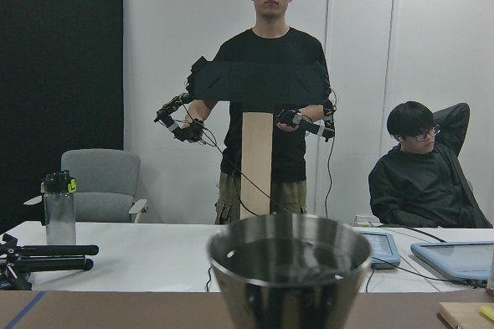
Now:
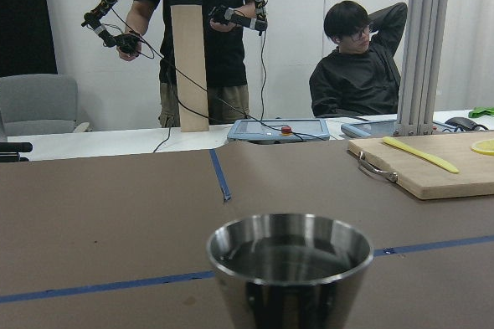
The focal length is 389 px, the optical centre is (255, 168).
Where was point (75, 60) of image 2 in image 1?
[142, 137]
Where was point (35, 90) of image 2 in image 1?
[102, 164]
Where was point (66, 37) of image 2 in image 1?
[137, 116]
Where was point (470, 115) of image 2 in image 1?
out of view
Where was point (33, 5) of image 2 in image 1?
[112, 87]
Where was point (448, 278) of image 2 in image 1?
out of view
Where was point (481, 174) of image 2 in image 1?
out of view
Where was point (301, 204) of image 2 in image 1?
out of view
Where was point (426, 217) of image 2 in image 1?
out of view
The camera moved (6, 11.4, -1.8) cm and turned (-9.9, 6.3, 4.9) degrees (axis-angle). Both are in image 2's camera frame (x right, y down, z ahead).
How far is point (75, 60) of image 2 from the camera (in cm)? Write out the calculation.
Same point in image 1: (142, 137)
Lens distortion: small
Without the rotation = (142, 137) rotated by (9.9, -6.3, -4.9) degrees = (84, 78)
Disparity in y = 78 - 60 = 18 px
Pixels from centre = 78 - 168 = -90 px
Depth = (focal length * move down - pixels from centre * move ahead) / disparity = (389 * 11.4 - (-90) * (-1.8)) / 18 = (4434.6 - 162) / 18 = 4272.6 / 18 = 237.4 cm
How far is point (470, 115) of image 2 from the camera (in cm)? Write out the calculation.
Same point in image 1: out of view, so can't triangulate
Depth by eye ≈ 143.2 cm
